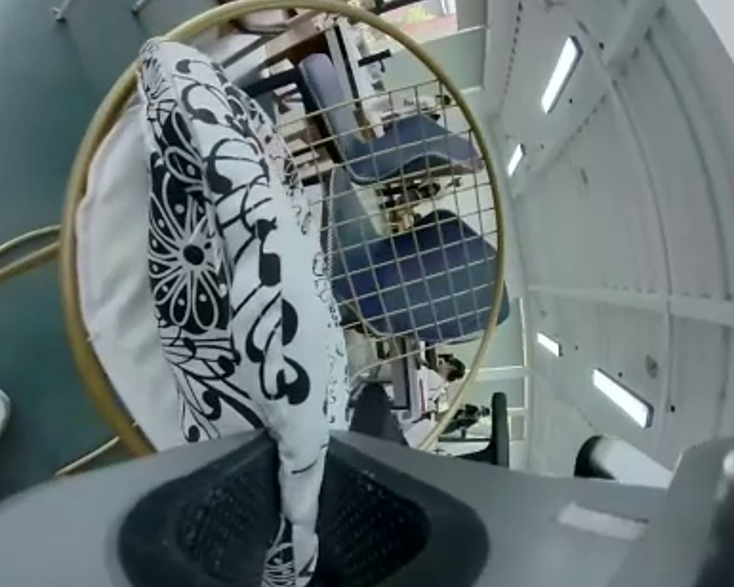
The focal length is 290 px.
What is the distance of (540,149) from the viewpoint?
3.829 metres

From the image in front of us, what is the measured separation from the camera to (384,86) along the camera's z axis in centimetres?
429.8

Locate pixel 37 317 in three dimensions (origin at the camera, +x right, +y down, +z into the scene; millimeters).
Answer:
(-548, 43, 284)

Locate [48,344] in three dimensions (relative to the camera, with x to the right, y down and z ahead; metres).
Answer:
(-0.537, 0.093, 0.300)

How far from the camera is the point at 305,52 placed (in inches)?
47.62

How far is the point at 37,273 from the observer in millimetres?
290

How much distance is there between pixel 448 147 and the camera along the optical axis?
0.922 m

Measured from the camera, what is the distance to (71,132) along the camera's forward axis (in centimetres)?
34.8

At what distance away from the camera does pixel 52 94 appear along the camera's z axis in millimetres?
292

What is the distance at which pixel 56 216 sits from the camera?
328 millimetres

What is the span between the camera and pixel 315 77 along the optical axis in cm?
68.1

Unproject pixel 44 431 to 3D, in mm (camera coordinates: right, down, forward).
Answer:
(-527, 250, 265)

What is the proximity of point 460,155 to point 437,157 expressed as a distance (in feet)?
0.692
